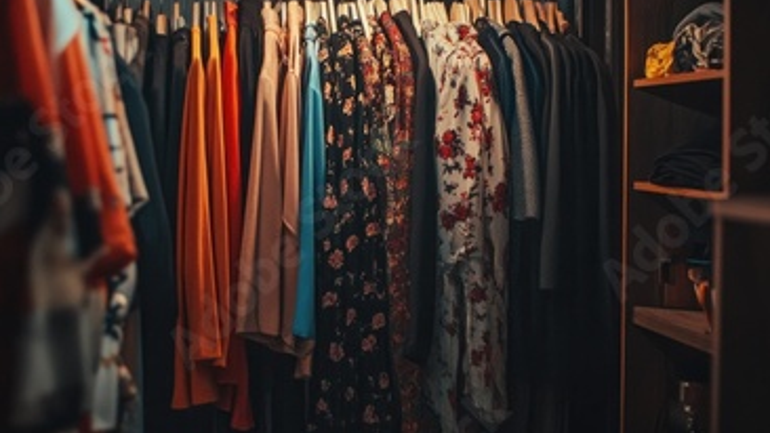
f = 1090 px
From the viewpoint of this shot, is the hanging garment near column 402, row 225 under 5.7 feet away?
no
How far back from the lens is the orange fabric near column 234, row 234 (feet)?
8.9 feet
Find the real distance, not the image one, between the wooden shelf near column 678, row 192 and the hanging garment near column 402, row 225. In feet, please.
2.2 feet
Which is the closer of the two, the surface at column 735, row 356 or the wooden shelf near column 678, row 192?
the surface at column 735, row 356
